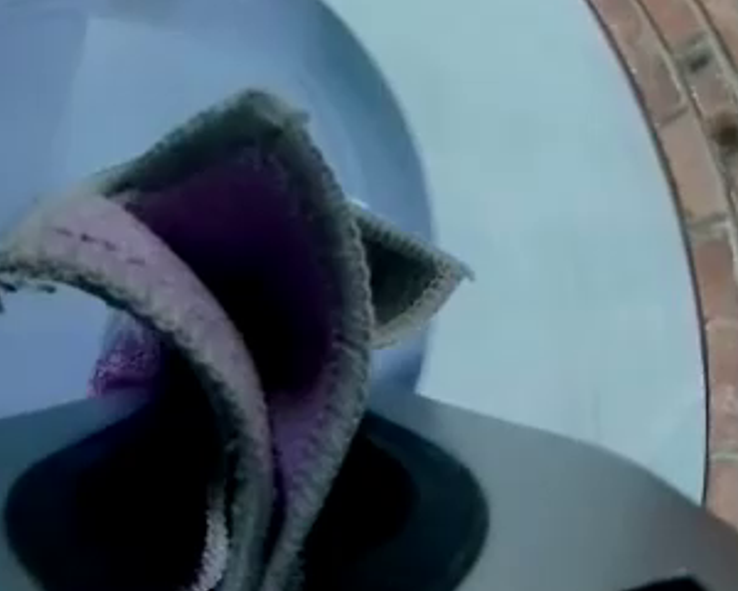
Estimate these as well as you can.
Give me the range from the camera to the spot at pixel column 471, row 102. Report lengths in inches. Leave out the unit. 8
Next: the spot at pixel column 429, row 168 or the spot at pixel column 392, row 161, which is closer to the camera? spot at pixel column 392, row 161
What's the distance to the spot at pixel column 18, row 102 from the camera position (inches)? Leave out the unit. 3
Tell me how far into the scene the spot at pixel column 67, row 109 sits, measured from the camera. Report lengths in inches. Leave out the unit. 4
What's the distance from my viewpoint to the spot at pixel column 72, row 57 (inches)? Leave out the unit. 3
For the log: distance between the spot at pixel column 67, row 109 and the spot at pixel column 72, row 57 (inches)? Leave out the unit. 1
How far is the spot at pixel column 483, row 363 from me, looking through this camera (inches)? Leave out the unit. 7
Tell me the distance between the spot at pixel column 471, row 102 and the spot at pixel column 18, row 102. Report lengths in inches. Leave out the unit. 9
